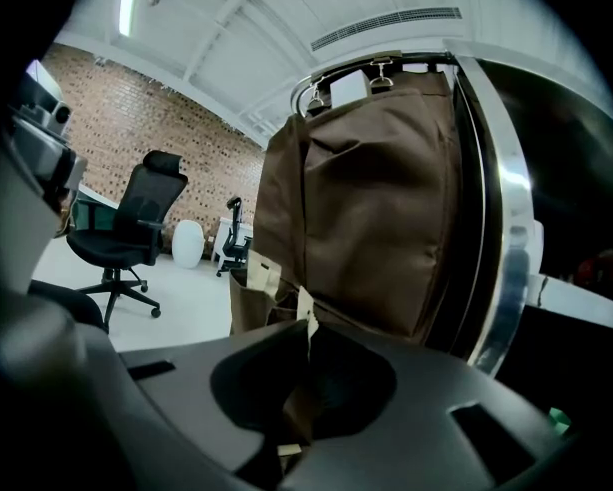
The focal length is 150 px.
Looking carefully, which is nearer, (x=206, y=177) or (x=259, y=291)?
(x=259, y=291)

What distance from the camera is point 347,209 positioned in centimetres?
10.7

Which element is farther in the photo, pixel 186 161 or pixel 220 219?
pixel 220 219

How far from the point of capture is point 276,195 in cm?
18.1

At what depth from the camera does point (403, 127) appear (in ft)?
0.223

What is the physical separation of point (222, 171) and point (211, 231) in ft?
3.344

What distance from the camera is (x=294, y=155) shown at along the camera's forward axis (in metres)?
0.141

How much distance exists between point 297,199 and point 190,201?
2.618 meters

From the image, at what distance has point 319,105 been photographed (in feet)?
0.595

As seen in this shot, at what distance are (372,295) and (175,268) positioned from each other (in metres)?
2.295

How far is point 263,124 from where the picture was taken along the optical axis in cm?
220.6

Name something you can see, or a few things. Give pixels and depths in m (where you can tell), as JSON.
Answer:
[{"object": "fabric", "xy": [375, 210], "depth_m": 0.095}, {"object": "thin brown packet", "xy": [294, 416]}, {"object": "cream tag", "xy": [304, 309]}]

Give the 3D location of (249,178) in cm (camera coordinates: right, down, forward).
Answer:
(-105.8, -123.6, 258.0)

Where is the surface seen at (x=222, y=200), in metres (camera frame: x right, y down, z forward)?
(-1.423, -0.758, 2.331)

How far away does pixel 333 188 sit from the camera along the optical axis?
108 millimetres

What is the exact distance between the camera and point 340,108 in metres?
0.091

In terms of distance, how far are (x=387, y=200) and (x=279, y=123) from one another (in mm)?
3095
